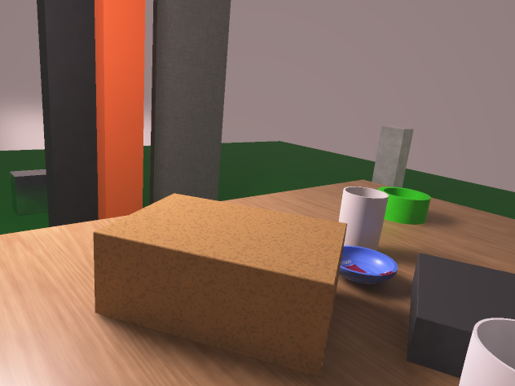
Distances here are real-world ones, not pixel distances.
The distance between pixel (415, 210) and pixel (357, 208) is 0.248 m.
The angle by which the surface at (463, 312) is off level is 0°.
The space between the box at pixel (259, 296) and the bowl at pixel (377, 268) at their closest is 0.010 m.
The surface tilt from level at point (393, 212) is 90°.
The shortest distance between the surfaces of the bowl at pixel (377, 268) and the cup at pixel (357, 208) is 0.017 m.
